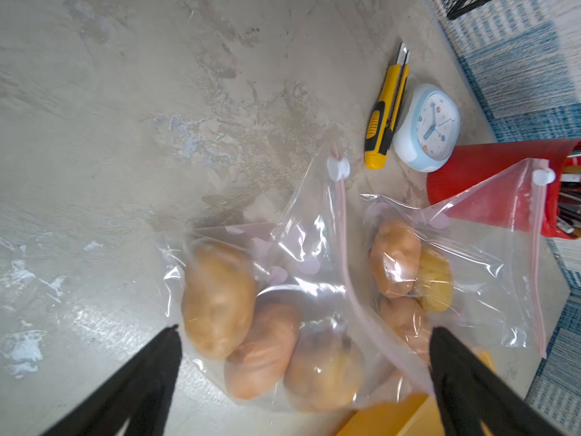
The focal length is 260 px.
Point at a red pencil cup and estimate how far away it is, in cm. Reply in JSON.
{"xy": [480, 160], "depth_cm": 34.6}
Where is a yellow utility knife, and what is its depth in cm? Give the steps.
Location: (381, 126)
Endpoints: (371, 168), (402, 42)
Apparent size = √((402 - 371)² + (168 - 42)²) = 130 px
True size ≈ 16.2 cm
Distance = focal length × true size / apparent size = 260 × 16.2 / 130 = 32.4 cm
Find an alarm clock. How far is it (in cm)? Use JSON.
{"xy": [425, 136], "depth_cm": 35.4}
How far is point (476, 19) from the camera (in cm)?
37.6
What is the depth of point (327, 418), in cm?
35.0
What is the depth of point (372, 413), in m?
0.35
